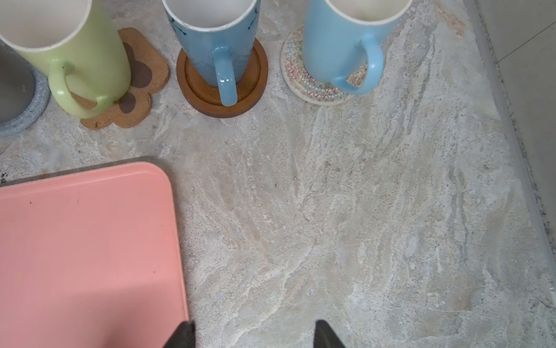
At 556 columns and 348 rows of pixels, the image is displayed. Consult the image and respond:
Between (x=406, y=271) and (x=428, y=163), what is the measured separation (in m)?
0.12

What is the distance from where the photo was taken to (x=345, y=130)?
0.32 m

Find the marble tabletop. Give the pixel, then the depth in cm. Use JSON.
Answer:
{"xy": [372, 219], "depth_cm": 30.4}

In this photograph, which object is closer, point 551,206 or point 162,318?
point 162,318

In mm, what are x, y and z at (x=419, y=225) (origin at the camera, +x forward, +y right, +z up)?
(310, 155, -56)

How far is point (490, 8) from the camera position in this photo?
16.90 inches

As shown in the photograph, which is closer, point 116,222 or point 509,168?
point 116,222

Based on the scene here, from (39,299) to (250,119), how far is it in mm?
291

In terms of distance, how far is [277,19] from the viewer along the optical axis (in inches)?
13.63

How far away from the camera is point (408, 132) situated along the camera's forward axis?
333 mm

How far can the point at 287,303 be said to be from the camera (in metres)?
0.27

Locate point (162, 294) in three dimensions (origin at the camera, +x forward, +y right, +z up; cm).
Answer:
(25.6, -12.3, -11.9)

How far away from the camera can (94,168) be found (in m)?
0.28

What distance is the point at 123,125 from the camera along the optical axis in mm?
286

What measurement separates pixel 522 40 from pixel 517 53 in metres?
0.01

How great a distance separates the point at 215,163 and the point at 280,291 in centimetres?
15.0

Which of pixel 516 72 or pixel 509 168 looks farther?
pixel 516 72

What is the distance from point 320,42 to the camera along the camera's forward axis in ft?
0.85
